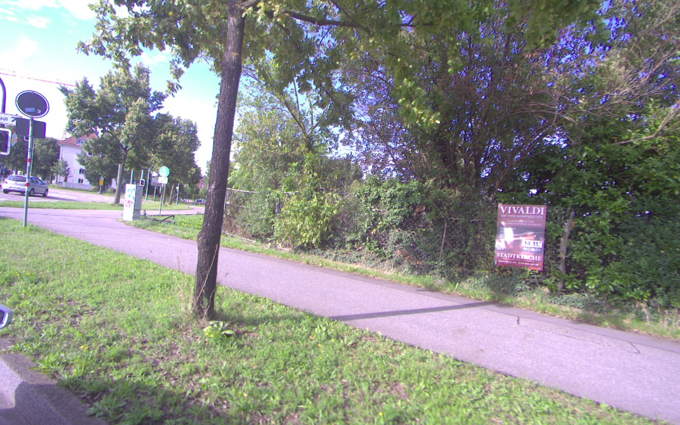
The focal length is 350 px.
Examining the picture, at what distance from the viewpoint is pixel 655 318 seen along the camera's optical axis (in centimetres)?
558

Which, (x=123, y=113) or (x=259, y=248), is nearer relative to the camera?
(x=259, y=248)

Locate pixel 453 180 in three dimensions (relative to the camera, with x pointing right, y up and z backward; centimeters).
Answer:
(239, 84, -745)

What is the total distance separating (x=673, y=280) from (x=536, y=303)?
1.94 metres

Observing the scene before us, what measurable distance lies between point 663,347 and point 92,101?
2906cm

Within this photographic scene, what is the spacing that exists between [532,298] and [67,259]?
8.44 meters

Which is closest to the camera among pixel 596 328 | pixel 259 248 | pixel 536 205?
pixel 596 328

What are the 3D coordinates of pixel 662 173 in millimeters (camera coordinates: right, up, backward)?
(5088, 736, -5544)

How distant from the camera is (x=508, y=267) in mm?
6791

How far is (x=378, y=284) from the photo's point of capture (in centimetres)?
692

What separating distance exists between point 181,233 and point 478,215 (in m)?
9.48

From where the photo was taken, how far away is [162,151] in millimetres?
23766

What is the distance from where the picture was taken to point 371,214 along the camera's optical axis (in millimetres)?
8352

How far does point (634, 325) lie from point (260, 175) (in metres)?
10.4

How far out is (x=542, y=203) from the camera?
7307 mm

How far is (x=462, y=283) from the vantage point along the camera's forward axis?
7241 millimetres

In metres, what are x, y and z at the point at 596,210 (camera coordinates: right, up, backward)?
(4.72, 0.21, -6.47)

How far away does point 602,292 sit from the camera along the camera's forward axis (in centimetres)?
601

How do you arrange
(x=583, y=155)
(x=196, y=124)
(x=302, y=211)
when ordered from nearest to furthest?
(x=583, y=155), (x=302, y=211), (x=196, y=124)

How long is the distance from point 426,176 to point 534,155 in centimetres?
242

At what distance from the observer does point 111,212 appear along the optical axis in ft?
63.9

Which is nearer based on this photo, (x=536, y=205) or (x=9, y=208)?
(x=536, y=205)

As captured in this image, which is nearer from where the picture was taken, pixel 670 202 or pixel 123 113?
pixel 670 202
